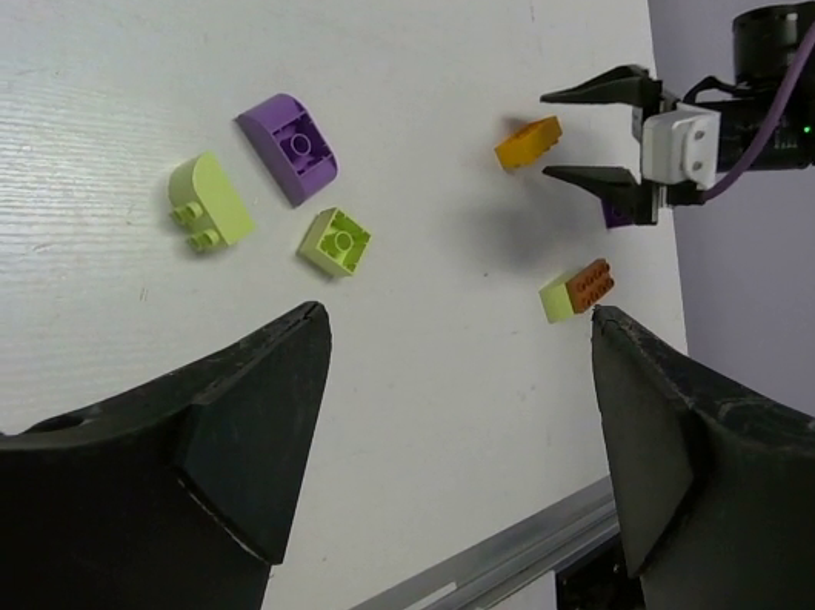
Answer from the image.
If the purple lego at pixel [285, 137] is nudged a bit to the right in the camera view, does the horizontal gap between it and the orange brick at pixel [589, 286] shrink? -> yes
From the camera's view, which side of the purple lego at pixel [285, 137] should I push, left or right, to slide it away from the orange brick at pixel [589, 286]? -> right
